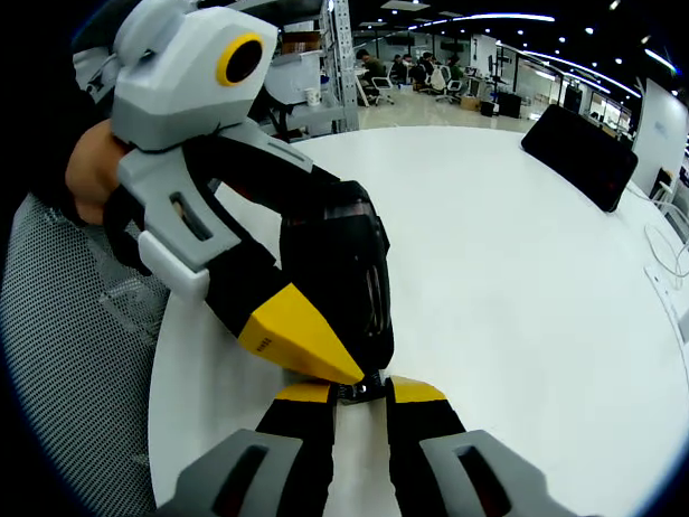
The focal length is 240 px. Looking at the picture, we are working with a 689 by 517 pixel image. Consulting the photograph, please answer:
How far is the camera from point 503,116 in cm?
313.3

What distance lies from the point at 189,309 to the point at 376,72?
14.999 feet

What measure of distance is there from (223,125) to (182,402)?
17.8cm

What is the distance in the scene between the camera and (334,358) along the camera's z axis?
0.260 feet

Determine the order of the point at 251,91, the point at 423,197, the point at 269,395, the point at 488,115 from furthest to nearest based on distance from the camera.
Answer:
1. the point at 488,115
2. the point at 423,197
3. the point at 269,395
4. the point at 251,91

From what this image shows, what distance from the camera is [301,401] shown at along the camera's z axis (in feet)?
0.260

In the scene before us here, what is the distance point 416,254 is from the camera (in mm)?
181

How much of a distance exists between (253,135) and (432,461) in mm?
167

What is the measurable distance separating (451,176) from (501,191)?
6.6cm

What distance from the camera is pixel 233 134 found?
0.358 ft

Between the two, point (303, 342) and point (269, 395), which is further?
point (269, 395)

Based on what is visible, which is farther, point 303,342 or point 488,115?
point 488,115

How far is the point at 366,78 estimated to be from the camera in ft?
10.687

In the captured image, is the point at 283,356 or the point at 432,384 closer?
the point at 283,356

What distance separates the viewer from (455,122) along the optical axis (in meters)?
2.662

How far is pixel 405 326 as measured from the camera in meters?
0.142

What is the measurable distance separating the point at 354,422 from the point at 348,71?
3.144 feet

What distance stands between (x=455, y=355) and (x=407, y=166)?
9.46 inches

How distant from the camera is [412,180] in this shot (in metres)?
0.258

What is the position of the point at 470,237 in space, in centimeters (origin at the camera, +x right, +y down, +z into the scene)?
(10.9, -1.9, 18.7)

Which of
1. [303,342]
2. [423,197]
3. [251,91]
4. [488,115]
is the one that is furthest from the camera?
[488,115]

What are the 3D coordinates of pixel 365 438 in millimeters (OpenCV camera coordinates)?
(10, 94, 99)

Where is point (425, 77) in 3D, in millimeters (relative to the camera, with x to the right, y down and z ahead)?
(1583, -3680, 3576)
